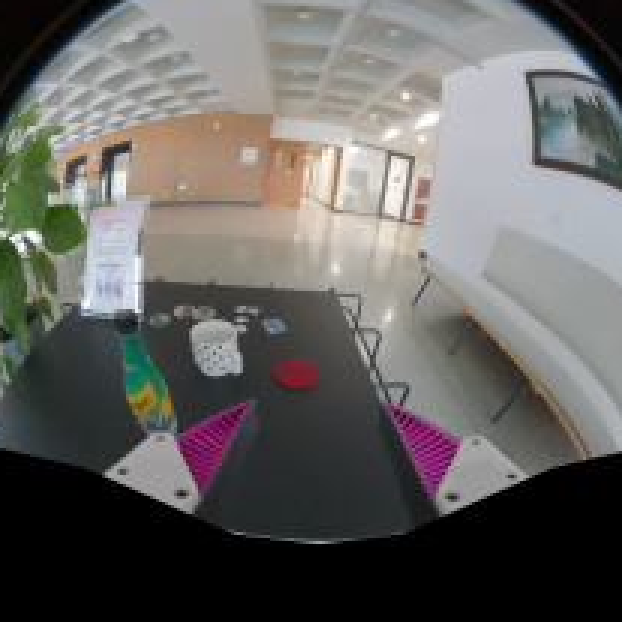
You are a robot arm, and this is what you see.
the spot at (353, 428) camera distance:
16.1 in.
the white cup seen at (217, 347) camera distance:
17.2 in.
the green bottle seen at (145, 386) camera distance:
10.3 in.
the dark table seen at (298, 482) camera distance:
12.0 in.
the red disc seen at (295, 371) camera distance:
20.5 in.
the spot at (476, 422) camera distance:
33.7 in.
